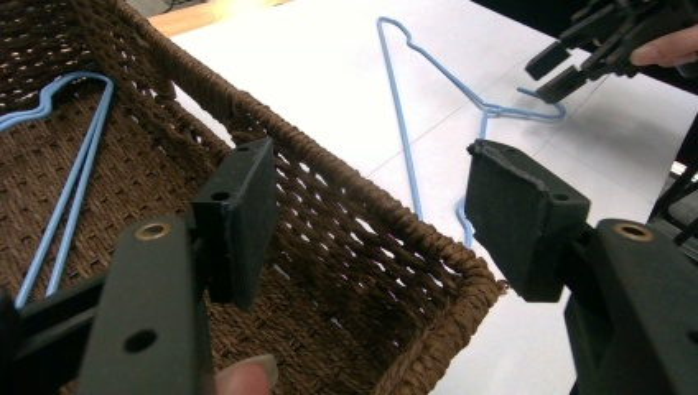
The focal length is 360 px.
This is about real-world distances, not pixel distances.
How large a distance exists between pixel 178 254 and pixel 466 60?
0.472 meters

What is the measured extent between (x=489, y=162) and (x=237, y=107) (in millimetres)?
130

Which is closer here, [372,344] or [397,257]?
[397,257]

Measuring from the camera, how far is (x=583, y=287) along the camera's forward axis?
2.91 inches

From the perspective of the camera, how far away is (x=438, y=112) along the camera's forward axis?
0.376 m

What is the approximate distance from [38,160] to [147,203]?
0.097 meters

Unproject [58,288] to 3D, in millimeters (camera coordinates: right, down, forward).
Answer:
(-174, 56, 213)

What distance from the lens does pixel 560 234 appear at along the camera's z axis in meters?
0.079

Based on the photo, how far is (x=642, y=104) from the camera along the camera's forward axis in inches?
17.25

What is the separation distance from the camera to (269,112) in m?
0.171

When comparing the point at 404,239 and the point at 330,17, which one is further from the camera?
the point at 330,17

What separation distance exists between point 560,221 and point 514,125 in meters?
0.338

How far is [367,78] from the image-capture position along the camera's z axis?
403 mm

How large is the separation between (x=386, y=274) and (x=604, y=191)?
0.282 metres

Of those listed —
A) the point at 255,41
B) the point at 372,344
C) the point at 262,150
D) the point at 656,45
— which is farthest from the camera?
the point at 255,41

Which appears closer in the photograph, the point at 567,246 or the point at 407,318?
the point at 567,246

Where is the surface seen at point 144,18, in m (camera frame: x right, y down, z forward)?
(-0.125, -0.110, 0.218)

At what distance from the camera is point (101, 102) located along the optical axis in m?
0.310

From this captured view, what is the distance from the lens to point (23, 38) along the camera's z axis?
28.3 cm

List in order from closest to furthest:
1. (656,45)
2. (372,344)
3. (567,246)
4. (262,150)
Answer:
(567,246), (262,150), (372,344), (656,45)

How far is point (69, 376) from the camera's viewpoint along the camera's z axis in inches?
2.53

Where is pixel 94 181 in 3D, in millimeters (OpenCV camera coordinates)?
(-190, -11, 265)

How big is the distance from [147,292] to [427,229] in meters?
0.096
